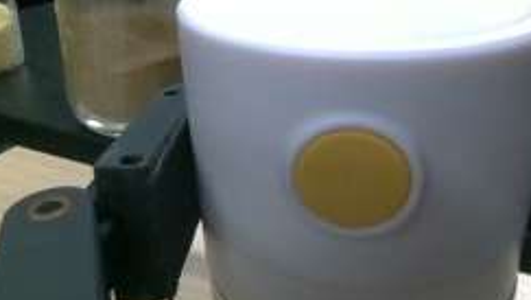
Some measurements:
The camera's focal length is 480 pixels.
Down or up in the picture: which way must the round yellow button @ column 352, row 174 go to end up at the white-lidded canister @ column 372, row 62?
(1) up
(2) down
1
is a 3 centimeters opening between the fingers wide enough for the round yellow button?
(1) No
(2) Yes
2
